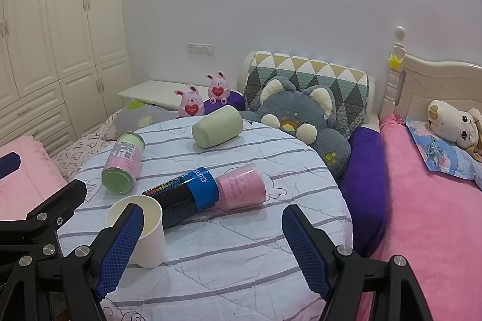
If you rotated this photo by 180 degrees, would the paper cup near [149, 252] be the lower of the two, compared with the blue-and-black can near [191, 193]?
no

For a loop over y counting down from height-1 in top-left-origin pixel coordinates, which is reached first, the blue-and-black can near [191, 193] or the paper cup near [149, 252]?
the paper cup

